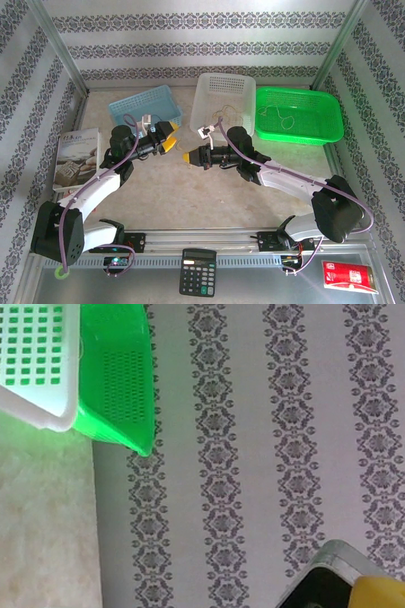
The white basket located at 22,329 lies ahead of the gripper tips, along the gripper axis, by 0.350 m.
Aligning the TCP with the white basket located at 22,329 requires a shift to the left.
